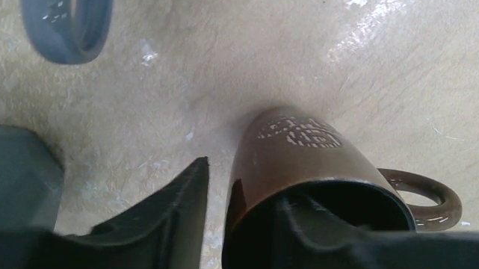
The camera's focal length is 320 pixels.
Question: If the robot turns its camera a little to the right, does the grey mug near (70, 3) move toward the middle of the view?
Answer: No.

Question: For someone opposite the camera, to bring the brown mug near (306, 152) closer to the grey mug near (70, 3), should I say move it to your left or right?
Answer: Right.

Question: Ranked by vertical place in the image, with rank 1 nearest the top edge, which of the grey mug near (70, 3) or the brown mug near (306, 152) has the higher-numbered rank?
Answer: The brown mug.

Question: With image rows numbered from the top starting at zero, is the row number of the grey mug near (70, 3) larger than that of the brown mug near (306, 152)?
Answer: No.

